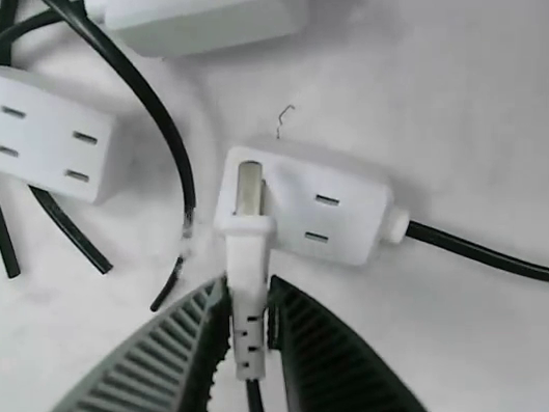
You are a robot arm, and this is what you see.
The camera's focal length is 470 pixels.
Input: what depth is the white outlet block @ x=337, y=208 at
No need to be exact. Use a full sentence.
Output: Relative to the camera, the white outlet block @ x=337, y=208 sits at a depth of 0.14 m.
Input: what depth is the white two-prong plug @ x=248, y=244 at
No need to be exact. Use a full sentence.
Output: Relative to the camera, the white two-prong plug @ x=248, y=244 sits at a depth of 0.12 m.
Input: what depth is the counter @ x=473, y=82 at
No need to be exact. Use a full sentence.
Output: Relative to the camera, the counter @ x=473, y=82 sits at a depth of 0.14 m.
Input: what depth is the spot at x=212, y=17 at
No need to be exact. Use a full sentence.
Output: Relative to the camera, the spot at x=212, y=17 sits at a depth of 0.12 m.
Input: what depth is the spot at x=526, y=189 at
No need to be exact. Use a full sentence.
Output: Relative to the camera, the spot at x=526, y=189 sits at a depth of 0.14 m.
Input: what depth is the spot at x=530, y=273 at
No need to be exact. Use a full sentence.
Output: Relative to the camera, the spot at x=530, y=273 sits at a depth of 0.14 m.
